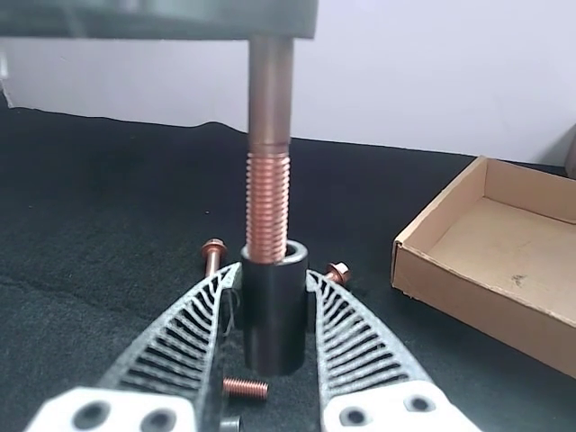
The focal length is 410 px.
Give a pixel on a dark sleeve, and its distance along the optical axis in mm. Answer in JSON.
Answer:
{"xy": [274, 315], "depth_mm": 117}

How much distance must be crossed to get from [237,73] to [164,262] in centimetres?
26.4

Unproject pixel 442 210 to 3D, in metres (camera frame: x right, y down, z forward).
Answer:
(0.116, 0.000, 0.302)

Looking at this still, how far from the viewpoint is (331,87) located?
1.502 feet

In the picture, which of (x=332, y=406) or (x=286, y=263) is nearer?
(x=332, y=406)

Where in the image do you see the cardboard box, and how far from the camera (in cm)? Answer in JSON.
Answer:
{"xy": [504, 261], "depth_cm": 29.5}

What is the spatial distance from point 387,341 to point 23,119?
2.296 ft

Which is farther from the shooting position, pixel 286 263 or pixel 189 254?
pixel 189 254

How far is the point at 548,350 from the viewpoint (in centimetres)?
22.2

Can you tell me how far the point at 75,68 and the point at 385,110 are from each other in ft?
1.443

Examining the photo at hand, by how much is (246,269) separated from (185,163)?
381mm

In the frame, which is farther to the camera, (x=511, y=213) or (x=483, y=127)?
(x=483, y=127)

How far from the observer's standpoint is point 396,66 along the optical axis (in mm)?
420

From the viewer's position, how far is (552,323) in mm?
212

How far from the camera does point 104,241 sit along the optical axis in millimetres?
362

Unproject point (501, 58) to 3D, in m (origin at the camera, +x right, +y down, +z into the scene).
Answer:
(0.202, -0.141, 0.381)

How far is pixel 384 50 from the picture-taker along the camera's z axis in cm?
41.7

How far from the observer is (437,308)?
0.264 meters

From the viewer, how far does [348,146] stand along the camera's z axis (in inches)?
19.04
